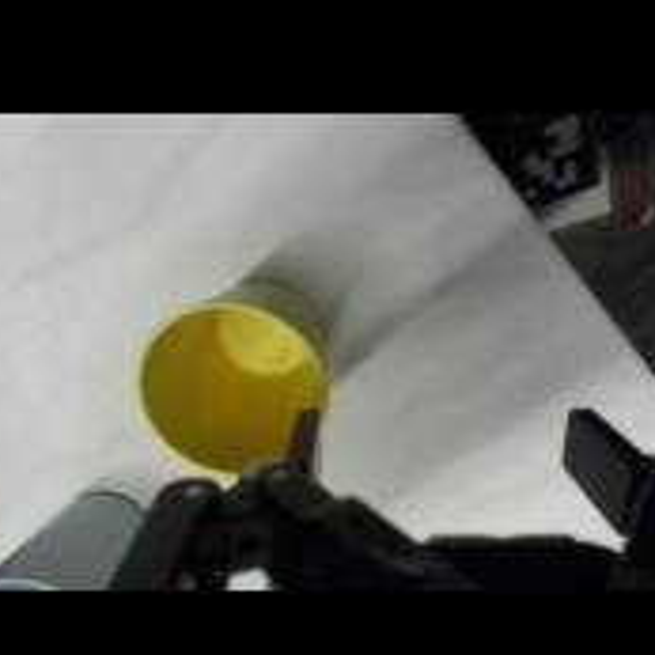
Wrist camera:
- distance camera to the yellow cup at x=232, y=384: 9.9 in
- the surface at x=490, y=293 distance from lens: 9.7 in
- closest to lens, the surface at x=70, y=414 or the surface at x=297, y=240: the surface at x=297, y=240
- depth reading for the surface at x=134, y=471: 11.8 in
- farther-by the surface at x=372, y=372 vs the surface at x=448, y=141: 1.5 in
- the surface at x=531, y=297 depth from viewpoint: 9.6 in
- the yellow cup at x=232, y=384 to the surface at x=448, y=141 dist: 6.6 in
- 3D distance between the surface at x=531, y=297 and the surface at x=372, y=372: 3.9 in
